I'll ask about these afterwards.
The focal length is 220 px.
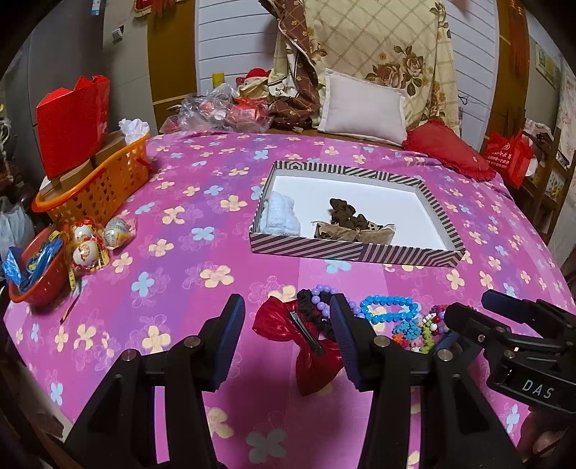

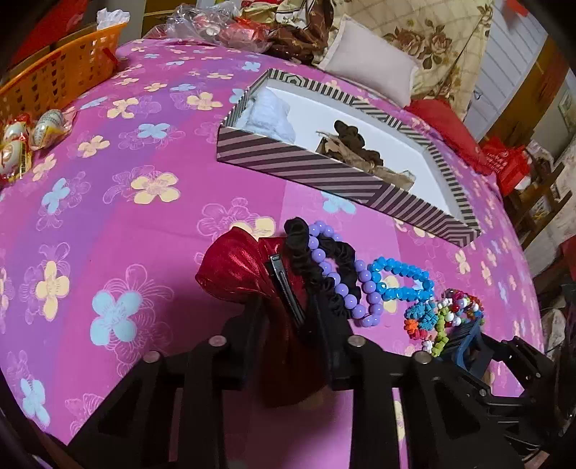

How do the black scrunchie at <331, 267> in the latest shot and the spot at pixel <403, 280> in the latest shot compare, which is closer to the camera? The black scrunchie at <331, 267> in the latest shot
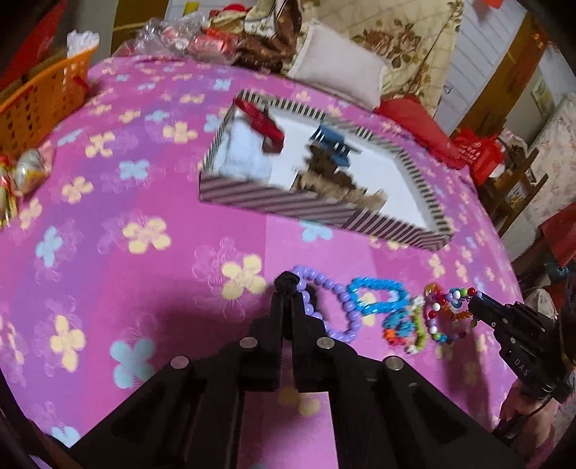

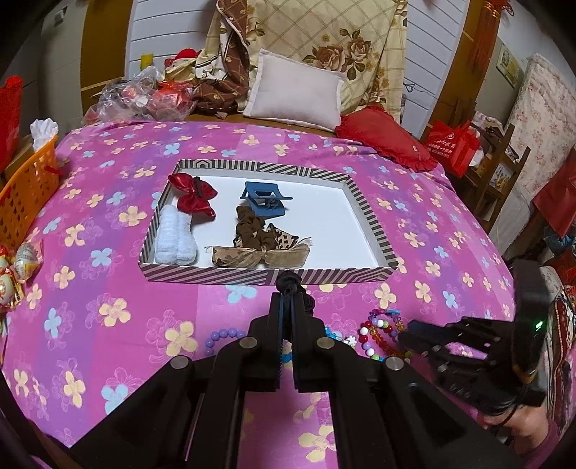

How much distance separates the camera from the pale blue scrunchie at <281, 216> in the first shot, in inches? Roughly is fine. 12 in
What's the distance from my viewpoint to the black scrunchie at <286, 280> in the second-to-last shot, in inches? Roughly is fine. 5 in
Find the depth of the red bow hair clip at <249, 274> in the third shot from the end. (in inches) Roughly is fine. 5 in
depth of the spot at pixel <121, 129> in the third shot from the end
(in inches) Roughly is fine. 7 in
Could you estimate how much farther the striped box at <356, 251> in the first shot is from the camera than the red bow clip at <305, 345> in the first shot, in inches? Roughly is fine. 3 in
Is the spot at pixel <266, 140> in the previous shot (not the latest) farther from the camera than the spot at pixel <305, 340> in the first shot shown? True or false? True
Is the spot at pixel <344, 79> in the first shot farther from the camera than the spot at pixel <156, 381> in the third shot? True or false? True
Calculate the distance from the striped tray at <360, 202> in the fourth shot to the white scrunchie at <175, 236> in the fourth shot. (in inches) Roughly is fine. 12 in
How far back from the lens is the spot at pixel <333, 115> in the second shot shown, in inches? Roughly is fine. 12 in
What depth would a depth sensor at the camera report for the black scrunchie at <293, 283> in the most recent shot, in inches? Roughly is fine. 5 in
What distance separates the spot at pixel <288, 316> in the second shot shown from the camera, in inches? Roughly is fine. 5 in
